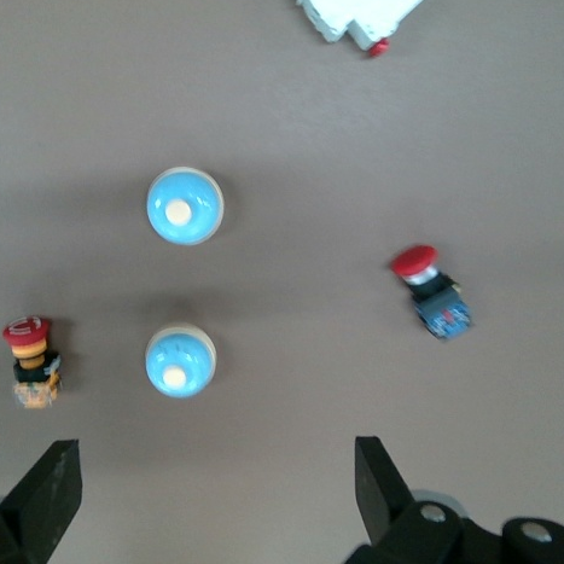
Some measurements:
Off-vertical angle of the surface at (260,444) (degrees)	90
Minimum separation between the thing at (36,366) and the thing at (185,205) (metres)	0.14
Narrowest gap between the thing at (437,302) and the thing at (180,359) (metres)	0.17
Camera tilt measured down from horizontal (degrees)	73
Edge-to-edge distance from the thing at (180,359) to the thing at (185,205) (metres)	0.08
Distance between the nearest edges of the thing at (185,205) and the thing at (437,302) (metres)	0.15
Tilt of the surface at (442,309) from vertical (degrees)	84
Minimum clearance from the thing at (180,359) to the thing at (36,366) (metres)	0.09
